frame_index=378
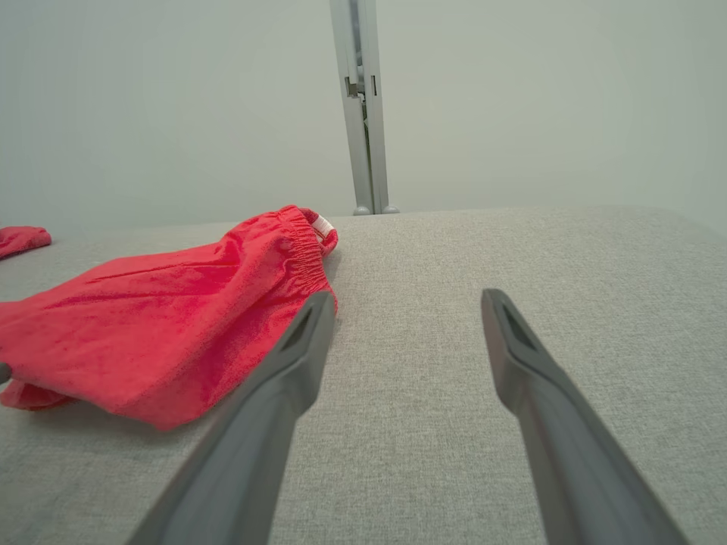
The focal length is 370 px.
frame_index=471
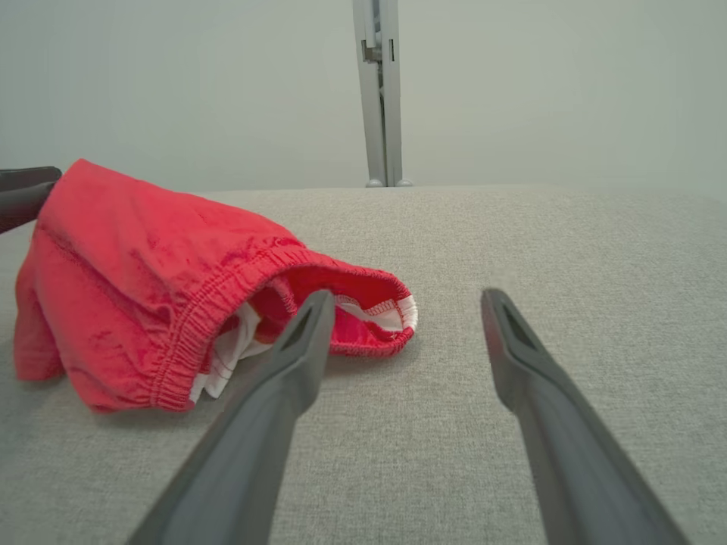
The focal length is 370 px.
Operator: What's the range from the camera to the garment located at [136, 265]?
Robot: about 195 mm
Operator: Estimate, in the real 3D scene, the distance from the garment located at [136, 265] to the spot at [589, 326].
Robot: about 271 mm
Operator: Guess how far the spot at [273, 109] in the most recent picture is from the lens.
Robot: about 759 mm
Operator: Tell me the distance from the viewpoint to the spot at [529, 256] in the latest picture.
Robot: about 305 mm
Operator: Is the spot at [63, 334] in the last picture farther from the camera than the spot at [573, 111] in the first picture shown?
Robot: nope
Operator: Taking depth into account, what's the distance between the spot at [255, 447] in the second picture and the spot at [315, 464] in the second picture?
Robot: about 138 mm
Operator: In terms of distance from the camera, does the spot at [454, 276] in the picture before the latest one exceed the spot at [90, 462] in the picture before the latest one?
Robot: yep
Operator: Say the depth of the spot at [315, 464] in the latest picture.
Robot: about 188 mm
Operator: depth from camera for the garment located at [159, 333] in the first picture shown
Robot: about 233 mm
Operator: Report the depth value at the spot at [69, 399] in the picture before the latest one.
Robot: about 256 mm
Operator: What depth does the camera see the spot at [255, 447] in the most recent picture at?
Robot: about 66 mm
